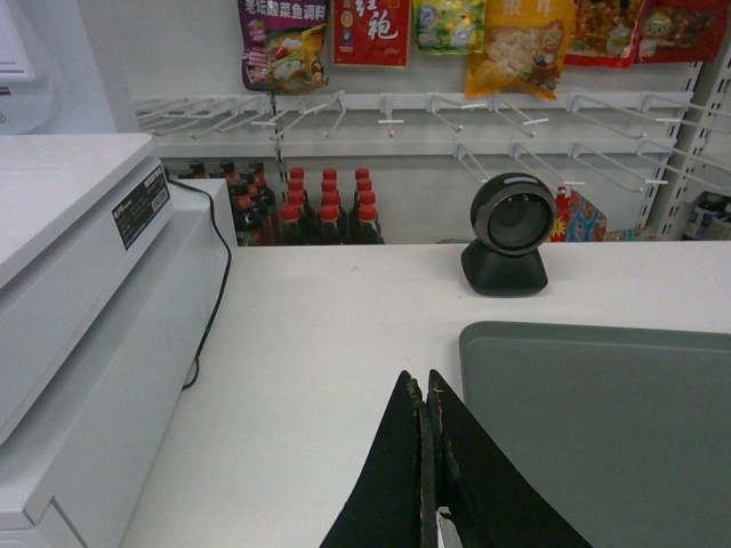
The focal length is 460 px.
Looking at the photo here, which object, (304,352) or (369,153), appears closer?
(304,352)

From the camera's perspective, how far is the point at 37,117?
1.466ft

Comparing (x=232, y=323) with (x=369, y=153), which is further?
(x=369, y=153)

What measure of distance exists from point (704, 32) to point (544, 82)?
0.999 ft

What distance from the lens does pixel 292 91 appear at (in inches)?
35.73

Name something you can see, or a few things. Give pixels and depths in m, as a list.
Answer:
- cash register (81, 285): 0.282 m

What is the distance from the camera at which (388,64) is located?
890mm

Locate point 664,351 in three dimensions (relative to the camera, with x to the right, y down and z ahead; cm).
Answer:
(28.7, 6.7, 46.0)

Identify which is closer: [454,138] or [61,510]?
[61,510]

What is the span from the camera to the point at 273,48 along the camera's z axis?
857 millimetres

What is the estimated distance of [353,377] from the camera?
0.433 m

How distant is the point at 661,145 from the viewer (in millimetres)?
1030

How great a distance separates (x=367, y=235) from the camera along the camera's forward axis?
2.703 feet

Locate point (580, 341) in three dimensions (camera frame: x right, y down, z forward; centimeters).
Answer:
(20.6, 5.9, 46.8)

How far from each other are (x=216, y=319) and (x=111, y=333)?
0.629 ft

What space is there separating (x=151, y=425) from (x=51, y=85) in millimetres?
334

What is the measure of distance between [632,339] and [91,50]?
592 mm

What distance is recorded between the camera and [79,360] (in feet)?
0.941
